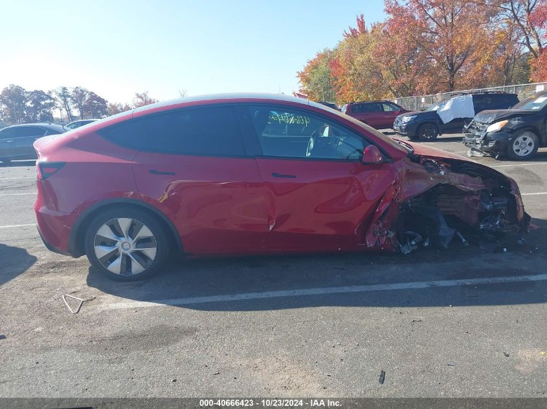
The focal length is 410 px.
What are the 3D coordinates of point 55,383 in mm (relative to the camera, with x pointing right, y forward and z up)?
(-1396, 2662, -1151)

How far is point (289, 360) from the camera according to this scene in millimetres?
2822

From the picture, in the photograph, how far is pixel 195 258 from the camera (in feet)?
13.8

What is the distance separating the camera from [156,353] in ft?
9.71

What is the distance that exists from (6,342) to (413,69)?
1197 inches

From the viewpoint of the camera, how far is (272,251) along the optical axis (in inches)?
165

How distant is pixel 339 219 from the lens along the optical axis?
4.11 m

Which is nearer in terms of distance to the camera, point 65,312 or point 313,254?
point 65,312

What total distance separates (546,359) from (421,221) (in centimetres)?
209

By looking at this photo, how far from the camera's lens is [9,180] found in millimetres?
11664

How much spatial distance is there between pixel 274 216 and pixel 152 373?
6.00 ft

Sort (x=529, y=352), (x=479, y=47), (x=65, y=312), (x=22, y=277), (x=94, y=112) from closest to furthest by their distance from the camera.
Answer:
1. (x=529, y=352)
2. (x=65, y=312)
3. (x=22, y=277)
4. (x=479, y=47)
5. (x=94, y=112)

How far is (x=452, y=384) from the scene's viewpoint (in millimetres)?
2521

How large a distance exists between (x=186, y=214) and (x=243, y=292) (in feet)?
3.04

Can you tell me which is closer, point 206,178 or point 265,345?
point 265,345

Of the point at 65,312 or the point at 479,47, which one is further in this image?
the point at 479,47

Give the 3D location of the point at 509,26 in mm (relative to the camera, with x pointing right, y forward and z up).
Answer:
(15786, 27719, 11893)

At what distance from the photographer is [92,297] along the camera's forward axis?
386cm

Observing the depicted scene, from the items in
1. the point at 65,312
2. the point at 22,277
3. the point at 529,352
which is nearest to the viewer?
the point at 529,352

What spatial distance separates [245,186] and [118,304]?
1.57 m

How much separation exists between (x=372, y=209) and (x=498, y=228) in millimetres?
1683

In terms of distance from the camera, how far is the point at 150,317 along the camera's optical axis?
346 cm

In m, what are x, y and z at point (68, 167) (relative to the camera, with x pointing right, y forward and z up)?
(-1.97, 3.99, 0.35)
